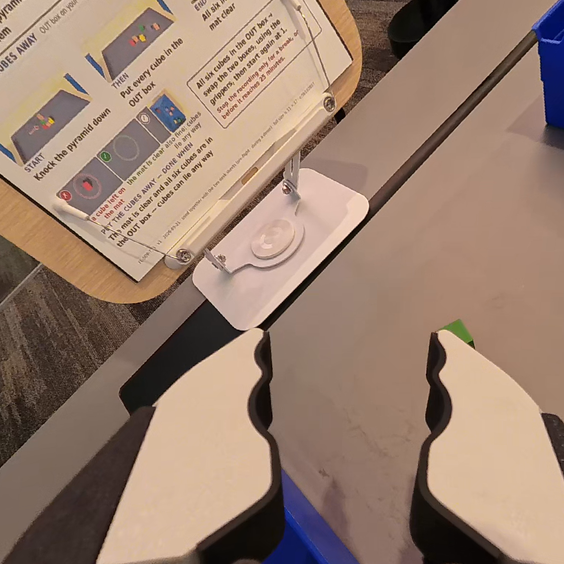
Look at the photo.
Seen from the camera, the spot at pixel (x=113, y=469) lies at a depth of 7.7 centimeters.
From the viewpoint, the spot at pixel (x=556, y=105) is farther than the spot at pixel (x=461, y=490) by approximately 34.5 centimeters.
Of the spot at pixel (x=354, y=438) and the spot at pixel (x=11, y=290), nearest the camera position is the spot at pixel (x=354, y=438).
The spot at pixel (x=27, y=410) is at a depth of 192.7 centimeters.
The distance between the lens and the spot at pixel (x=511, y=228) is 38.1 centimeters.
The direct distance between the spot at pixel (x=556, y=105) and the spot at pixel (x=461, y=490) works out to 48.0 centimeters.
